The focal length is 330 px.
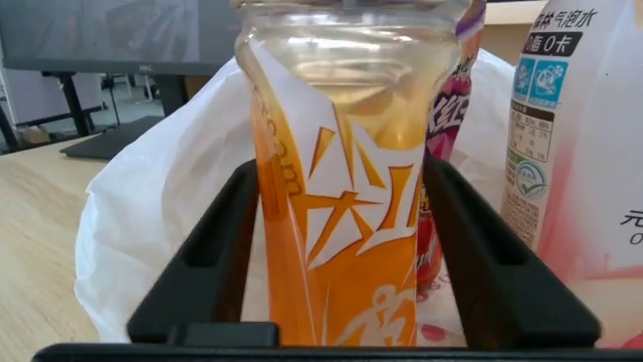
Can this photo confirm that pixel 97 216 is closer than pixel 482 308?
No

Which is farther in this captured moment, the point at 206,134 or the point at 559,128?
the point at 206,134

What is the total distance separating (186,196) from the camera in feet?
0.456

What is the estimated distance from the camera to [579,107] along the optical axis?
0.101 metres

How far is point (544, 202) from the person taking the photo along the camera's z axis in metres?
0.120

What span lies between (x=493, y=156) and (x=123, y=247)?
247 mm

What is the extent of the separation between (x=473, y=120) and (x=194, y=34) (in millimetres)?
368

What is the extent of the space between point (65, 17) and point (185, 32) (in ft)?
0.609

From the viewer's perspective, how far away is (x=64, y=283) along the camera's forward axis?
9.41 inches

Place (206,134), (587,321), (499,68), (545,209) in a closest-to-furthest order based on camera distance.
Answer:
(587,321) → (545,209) → (206,134) → (499,68)

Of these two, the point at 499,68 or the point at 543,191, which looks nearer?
the point at 543,191

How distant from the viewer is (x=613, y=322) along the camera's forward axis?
0.125 meters

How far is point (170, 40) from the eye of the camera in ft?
1.455

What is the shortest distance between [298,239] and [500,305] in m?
0.053

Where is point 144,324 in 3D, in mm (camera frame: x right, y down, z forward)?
(-35, 28, 66)

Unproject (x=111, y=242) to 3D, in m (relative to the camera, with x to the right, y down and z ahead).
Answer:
(-0.078, 0.023, 0.123)

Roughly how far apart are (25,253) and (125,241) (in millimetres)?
224

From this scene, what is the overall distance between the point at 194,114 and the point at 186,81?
1.353 ft

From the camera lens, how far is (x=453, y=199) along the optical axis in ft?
0.338

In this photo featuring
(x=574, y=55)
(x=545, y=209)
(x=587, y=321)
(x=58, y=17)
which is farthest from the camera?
(x=58, y=17)

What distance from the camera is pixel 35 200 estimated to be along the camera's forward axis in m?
0.352

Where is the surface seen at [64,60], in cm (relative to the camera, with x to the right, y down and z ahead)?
(-37.3, -17.6, 48.1)

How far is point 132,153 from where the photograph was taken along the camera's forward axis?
0.136 meters
